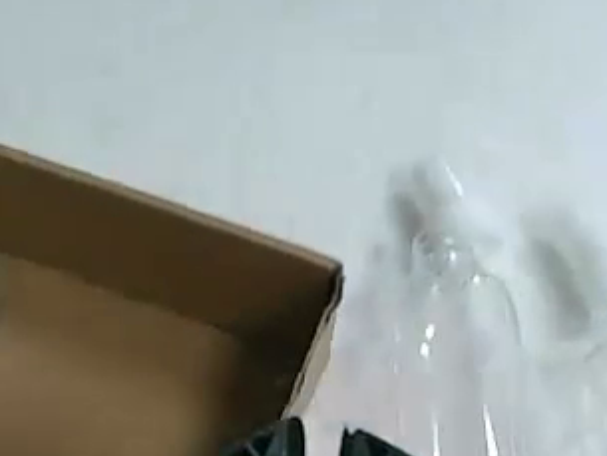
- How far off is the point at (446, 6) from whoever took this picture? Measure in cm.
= 39.5
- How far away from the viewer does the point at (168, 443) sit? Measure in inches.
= 10.5
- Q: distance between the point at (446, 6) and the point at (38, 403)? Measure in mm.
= 238
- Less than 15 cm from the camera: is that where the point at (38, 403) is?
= nope
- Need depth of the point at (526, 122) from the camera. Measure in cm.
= 35.5
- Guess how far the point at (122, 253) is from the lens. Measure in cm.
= 28.5
